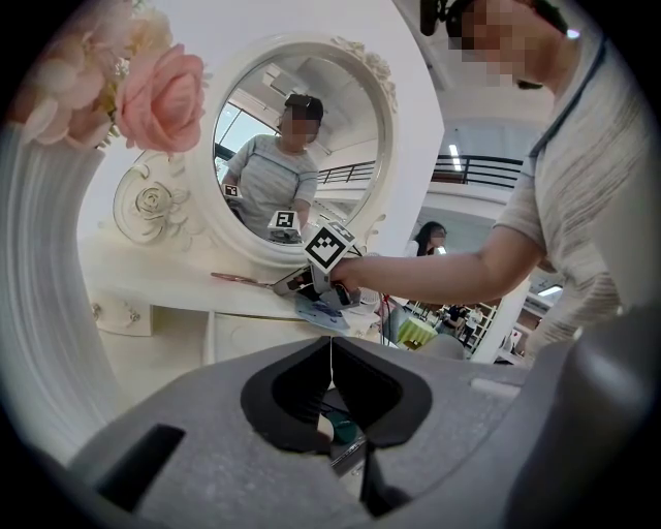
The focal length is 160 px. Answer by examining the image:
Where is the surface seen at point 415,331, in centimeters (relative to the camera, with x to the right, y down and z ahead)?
(139.7, 115.7, 226.0)

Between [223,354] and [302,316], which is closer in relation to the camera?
[223,354]

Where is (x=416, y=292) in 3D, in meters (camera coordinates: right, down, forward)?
(0.145, 0.054, 0.242)

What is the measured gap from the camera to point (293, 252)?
1.202ft

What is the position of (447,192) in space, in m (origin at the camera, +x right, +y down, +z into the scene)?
(1.947, -1.141, 2.123)

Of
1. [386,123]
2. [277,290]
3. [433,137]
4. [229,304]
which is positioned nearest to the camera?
[229,304]

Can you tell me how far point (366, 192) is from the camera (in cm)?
48.6

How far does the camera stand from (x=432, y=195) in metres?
2.375

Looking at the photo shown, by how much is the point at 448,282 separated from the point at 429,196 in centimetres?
295.2

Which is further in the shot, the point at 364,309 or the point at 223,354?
the point at 364,309

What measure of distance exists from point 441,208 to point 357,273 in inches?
107.98

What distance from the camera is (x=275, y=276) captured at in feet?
1.217

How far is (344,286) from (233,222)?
0.812ft

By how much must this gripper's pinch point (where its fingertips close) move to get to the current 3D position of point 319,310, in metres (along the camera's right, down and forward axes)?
(-0.032, 0.055, 0.220)

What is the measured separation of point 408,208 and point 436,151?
50.2 centimetres

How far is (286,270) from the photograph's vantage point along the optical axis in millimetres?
376

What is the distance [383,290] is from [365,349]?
198mm

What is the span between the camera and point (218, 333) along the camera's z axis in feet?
0.557

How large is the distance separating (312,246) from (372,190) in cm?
33.9

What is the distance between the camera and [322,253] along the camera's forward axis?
0.263 metres

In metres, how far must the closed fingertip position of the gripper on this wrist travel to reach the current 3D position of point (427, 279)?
0.194

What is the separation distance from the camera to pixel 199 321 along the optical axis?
182 mm

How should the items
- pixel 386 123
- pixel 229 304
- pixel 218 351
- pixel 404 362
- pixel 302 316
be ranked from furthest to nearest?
1. pixel 386 123
2. pixel 302 316
3. pixel 229 304
4. pixel 218 351
5. pixel 404 362

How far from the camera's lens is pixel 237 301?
24.3 cm

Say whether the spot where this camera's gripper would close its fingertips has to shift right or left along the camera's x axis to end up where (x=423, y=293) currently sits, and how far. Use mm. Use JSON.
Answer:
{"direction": "right", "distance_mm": 150}

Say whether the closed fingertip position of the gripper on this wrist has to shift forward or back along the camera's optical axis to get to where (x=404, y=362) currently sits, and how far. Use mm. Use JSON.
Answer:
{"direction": "back", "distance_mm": 48}
